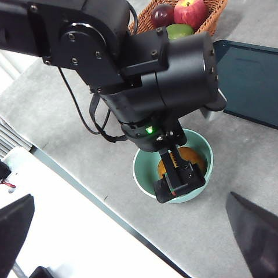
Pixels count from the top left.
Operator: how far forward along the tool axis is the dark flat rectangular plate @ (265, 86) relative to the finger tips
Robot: 0.352 meters
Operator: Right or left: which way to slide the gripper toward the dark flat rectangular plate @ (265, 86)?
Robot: Right
